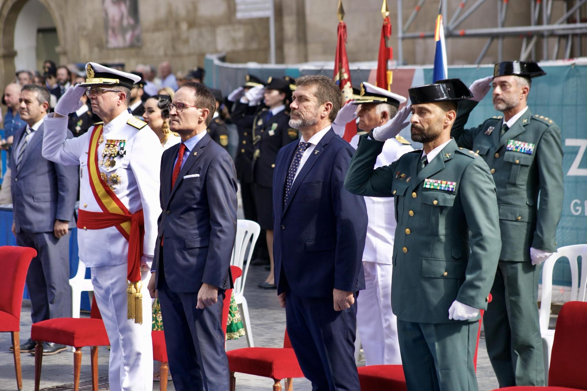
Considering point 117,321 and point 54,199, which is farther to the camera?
point 54,199

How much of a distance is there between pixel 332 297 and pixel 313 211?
0.41 meters

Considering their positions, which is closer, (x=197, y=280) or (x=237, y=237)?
(x=197, y=280)

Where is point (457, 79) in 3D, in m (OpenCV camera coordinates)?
(0.72, -0.51, 7.21)

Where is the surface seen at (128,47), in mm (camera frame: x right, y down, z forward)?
(-4588, -4118, 45625)

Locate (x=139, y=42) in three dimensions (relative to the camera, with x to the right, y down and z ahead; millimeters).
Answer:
(-4240, -4204, 45062)

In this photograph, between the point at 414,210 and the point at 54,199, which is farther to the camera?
the point at 54,199

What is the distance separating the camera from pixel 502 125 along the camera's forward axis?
9.64m

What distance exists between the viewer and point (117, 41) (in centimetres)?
4597

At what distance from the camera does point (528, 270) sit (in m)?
9.26

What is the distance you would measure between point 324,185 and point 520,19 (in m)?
19.4

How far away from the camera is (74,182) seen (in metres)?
12.7

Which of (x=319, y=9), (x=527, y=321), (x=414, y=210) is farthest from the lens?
(x=319, y=9)

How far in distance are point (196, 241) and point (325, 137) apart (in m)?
0.83

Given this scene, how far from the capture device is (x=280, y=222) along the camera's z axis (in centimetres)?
793

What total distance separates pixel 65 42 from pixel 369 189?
41.8 m

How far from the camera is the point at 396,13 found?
31.0m

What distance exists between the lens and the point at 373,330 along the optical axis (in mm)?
10141

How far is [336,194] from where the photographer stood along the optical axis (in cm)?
767

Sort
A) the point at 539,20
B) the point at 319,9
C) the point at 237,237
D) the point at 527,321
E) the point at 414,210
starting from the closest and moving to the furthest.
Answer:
the point at 414,210
the point at 527,321
the point at 237,237
the point at 539,20
the point at 319,9

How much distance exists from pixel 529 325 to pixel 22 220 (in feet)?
15.7

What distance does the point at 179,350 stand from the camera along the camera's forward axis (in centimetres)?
823

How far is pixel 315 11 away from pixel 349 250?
27.6m
